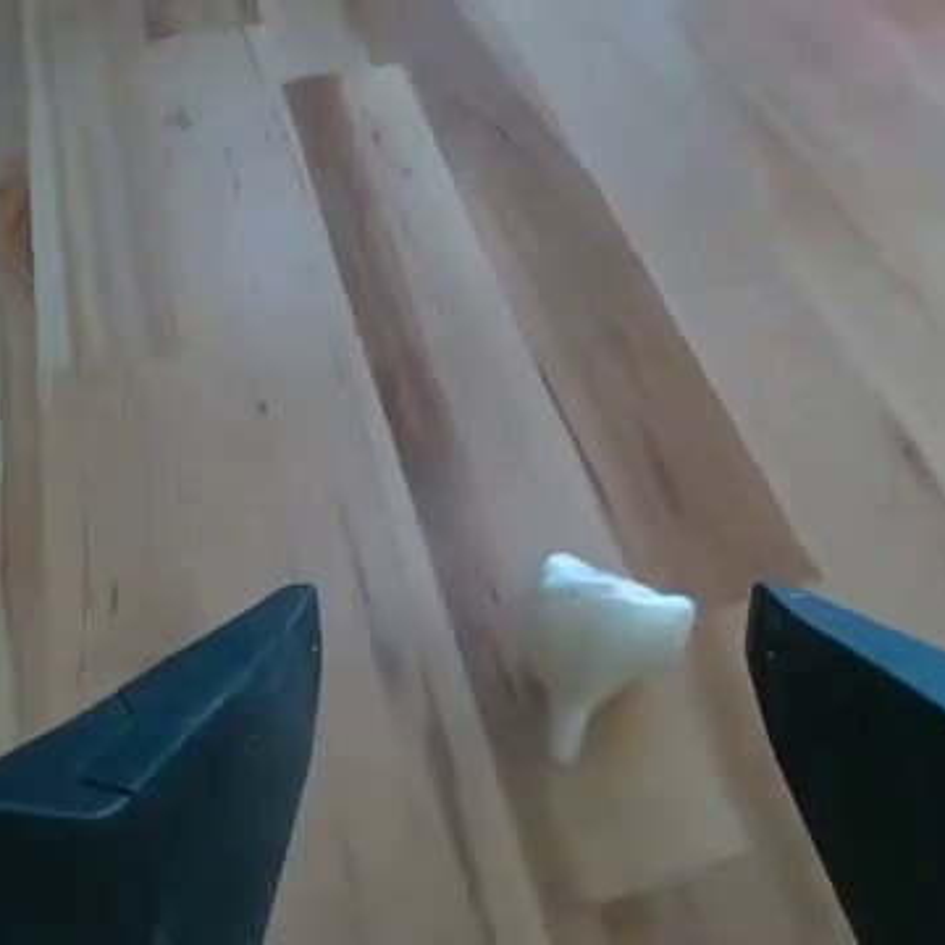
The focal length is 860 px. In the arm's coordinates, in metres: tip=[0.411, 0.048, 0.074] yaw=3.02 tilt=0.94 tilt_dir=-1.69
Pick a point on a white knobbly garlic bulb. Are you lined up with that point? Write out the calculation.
White knobbly garlic bulb: pixel (607, 631)
Going straight down, the gripper lands at: (528, 780)
Offset right in the image ≈ 0.014 m
Offset up in the image ≈ 0.022 m
Image right, in the arm's axes = (cos(yaw), sin(yaw)) = (cos(3.02), sin(3.02)) = (-0.993, 0.121)
Image up, in the arm's axes = (-sin(yaw), cos(yaw)) = (-0.121, -0.993)
Move = offset right × image right + offset up × image up = 0.014 × (-0.993, 0.121) + 0.022 × (-0.121, -0.993) = (-0.017, -0.020) m
New position = tip + move = (0.411, 0.048) + (-0.017, -0.020) = (0.394, 0.028) m
Distance to move = √((-0.017)² + (-0.020)²) = 0.026 m
Lined up (within 0.02 m)? 0.026 ≥ 0.02, so no
